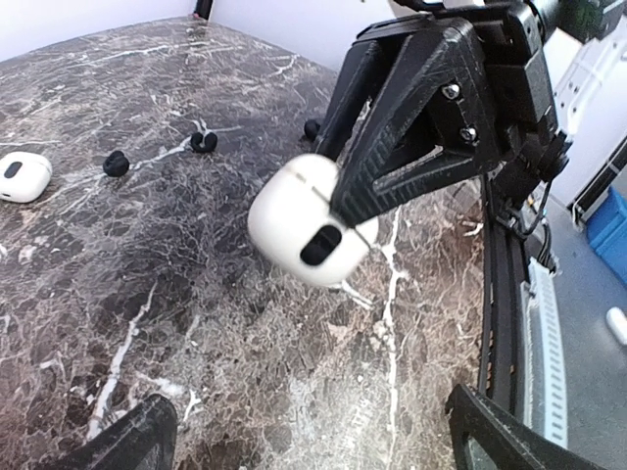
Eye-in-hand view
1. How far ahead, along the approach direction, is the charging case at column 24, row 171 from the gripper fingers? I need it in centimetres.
12.7
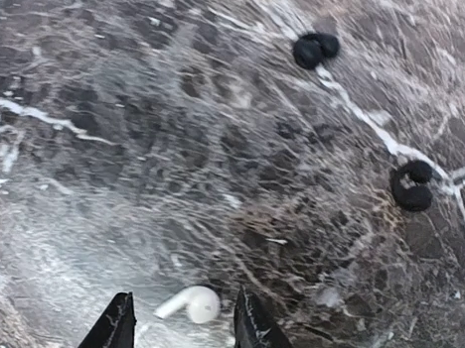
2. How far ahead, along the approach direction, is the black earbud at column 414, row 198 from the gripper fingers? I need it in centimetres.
4.9
